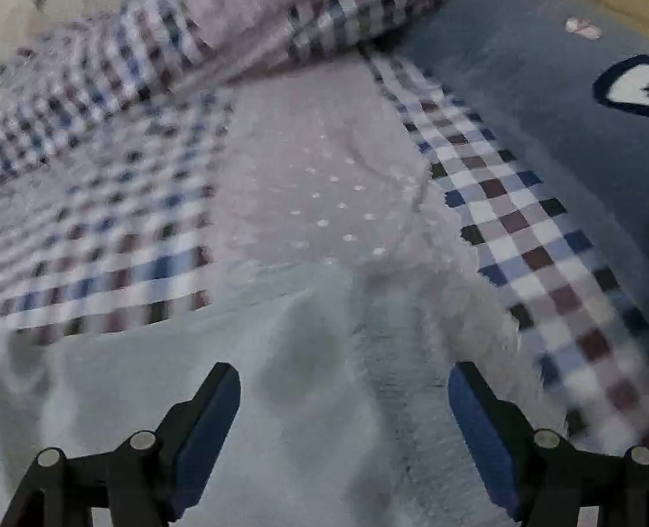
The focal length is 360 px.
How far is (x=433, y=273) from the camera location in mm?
290

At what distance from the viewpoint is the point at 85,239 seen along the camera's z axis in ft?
1.234

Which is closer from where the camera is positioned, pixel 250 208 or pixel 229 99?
pixel 250 208

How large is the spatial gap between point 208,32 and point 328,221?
44.2 cm

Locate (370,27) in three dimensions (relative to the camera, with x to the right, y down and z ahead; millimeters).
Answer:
(79, -443, 566)

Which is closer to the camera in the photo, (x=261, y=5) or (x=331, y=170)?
(x=331, y=170)

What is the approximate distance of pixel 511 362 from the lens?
8.59 inches

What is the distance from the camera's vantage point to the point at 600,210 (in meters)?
0.252

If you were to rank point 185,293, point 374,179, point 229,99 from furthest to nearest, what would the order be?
point 229,99 > point 374,179 > point 185,293

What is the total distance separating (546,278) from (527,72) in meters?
0.277

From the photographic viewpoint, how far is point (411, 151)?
0.407 metres

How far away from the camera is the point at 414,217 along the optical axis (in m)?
0.335

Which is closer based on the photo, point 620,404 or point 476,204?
point 620,404

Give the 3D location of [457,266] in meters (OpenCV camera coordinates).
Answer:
(0.111, 0.002, 0.290)

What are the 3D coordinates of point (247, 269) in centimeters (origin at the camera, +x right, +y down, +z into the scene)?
(-6.8, 0.6, 31.5)

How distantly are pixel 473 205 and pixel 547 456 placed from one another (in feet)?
1.015

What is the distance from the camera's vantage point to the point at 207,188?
1.305ft

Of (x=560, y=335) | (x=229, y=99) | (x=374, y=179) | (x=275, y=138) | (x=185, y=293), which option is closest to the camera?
(x=560, y=335)

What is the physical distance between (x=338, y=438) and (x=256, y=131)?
417mm

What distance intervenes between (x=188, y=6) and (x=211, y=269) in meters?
0.502

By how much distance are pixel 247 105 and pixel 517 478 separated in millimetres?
592

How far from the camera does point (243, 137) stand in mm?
469

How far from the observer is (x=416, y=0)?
522 millimetres
